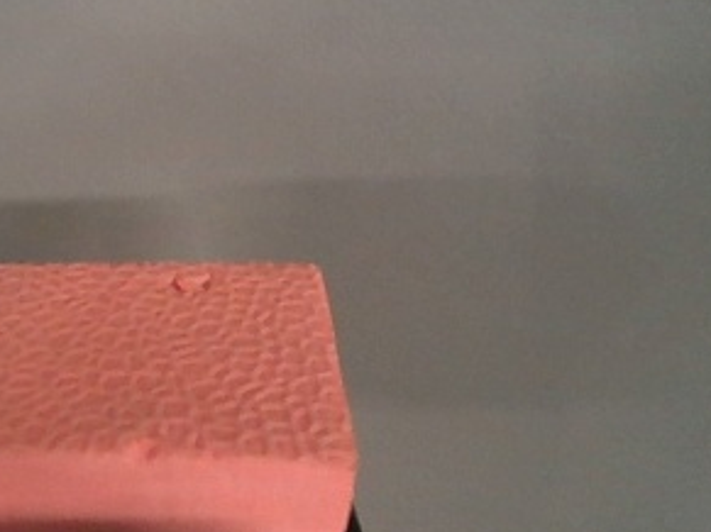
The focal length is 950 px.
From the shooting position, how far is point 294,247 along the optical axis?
0.25m

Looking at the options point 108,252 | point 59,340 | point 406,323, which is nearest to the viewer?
point 59,340

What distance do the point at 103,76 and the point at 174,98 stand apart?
1.8 cm

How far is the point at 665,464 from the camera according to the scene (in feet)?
1.03

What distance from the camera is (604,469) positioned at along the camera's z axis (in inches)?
12.27

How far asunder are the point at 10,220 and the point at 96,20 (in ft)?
0.19

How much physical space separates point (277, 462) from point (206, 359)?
0.078 feet

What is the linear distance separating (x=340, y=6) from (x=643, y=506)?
0.19 metres

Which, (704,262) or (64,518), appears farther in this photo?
(704,262)

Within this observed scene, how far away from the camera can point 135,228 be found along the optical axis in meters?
0.24

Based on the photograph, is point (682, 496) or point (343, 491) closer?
point (343, 491)

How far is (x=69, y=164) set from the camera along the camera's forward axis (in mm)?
229

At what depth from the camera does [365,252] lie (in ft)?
0.84

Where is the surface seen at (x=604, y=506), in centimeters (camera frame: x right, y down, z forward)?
(7.6, 7.5, 32.0)

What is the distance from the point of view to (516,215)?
0.26 meters

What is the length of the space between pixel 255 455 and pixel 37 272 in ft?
0.20

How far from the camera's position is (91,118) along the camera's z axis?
22.4 centimetres

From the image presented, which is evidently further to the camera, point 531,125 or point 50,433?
point 531,125

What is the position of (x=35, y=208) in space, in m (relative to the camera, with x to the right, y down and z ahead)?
(-0.082, -0.014, 0.233)

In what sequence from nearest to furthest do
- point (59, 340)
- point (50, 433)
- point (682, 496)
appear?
1. point (50, 433)
2. point (59, 340)
3. point (682, 496)

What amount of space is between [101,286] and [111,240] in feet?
0.29

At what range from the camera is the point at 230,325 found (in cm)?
14.9

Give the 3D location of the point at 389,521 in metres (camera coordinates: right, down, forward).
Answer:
(0.009, 0.079, 0.308)
